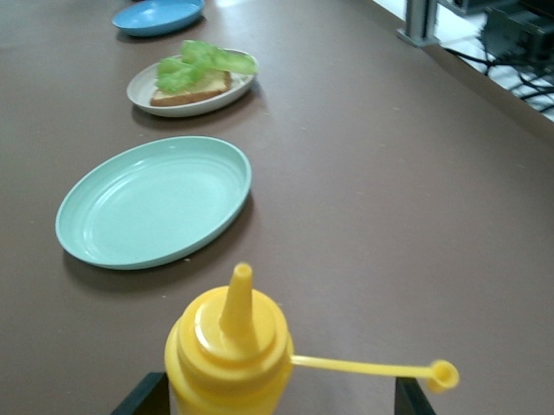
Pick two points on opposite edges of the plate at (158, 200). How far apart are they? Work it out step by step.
Actual size ~ 19.4 cm
Edges: (57, 236), (251, 171)
Size in the image = sqrt((251 - 57)**2 + (236 - 171)**2) = 205 px
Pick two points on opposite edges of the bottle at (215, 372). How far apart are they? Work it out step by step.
Actual size ~ 4.7 cm
Edges: (167, 372), (291, 372)
Size in the image = 291 - 167 = 124 px
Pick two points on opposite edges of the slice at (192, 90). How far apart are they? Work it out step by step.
Actual size ~ 11.9 cm
Edges: (152, 105), (229, 77)
Size in the image = sqrt((229 - 152)**2 + (105 - 77)**2) = 82 px
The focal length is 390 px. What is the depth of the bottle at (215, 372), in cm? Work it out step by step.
Depth = focal length * actual size / size in the image = 390 * 4.7 / 124 = 14.8 cm
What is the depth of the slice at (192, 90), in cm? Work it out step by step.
Depth = focal length * actual size / size in the image = 390 * 11.9 / 82 = 56.6 cm
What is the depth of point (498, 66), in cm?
55.4
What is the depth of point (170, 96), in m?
0.552
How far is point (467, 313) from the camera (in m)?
0.293
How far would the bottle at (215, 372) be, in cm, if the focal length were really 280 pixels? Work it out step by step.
Depth = focal length * actual size / size in the image = 280 * 4.7 / 124 = 10.6 cm
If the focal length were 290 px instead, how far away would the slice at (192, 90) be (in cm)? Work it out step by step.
Depth = focal length * actual size / size in the image = 290 * 11.9 / 82 = 42.1 cm
